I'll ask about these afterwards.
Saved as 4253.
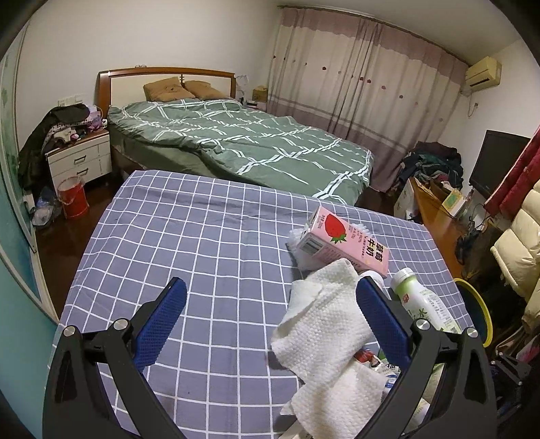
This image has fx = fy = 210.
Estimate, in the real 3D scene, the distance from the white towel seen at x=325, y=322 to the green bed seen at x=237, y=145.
The white towel seen at x=325, y=322 and the green bed seen at x=237, y=145 are 42.8 inches apart.
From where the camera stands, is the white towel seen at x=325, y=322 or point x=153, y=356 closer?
Comparing the white towel seen at x=325, y=322 and point x=153, y=356, the smaller distance from the camera belongs to point x=153, y=356.
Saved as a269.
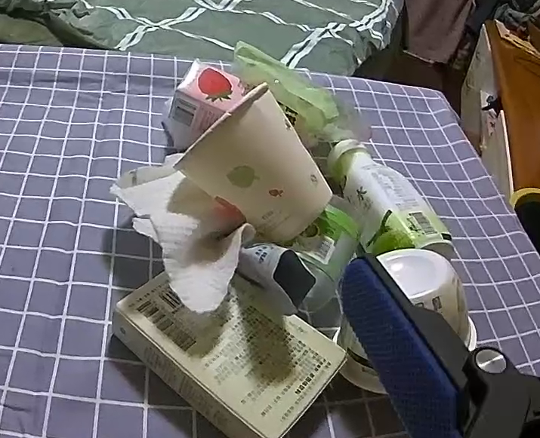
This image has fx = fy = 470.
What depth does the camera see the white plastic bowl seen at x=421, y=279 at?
The white plastic bowl seen at x=421, y=279 lies at roughly 10.0 inches from the camera.
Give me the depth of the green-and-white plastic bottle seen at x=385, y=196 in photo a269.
The distance from the camera to the green-and-white plastic bottle seen at x=385, y=196 in photo a269 is 13.8 inches.
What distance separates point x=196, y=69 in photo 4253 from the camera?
Seen from the camera, point x=196, y=69 in photo 4253 lies at a depth of 76.2 inches.
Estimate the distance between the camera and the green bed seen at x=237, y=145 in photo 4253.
The depth of the green bed seen at x=237, y=145 in photo 4253 is 43.4 inches.
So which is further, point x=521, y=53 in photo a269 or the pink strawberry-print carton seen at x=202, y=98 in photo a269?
Of point x=521, y=53 in photo a269 and the pink strawberry-print carton seen at x=202, y=98 in photo a269, the one with the larger depth is point x=521, y=53 in photo a269.
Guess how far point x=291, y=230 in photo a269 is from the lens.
In camera coordinates, point x=291, y=230 in photo a269 has a depth of 11.5 inches.
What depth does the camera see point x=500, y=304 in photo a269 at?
The range from the camera to point x=500, y=304 in photo a269 is 14.3 inches.
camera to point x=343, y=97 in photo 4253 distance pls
The camera is separated from point x=343, y=97 in photo 4253 by 99.1 inches.
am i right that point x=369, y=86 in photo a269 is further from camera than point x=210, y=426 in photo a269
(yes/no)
Yes
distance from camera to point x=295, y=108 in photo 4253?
Point x=295, y=108 in photo 4253 has a depth from the camera of 114.7 inches.
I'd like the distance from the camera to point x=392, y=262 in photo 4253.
Relative to the camera, point x=392, y=262 in photo 4253 sits at a depth of 12.3 inches.
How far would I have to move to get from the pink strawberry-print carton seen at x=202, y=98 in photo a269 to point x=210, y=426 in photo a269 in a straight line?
The actual distance between the pink strawberry-print carton seen at x=202, y=98 in photo a269 and point x=210, y=426 in photo a269 is close to 10.5 inches.
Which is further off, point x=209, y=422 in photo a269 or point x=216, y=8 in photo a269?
Looking at point x=209, y=422 in photo a269 and point x=216, y=8 in photo a269, the one further back is point x=216, y=8 in photo a269.
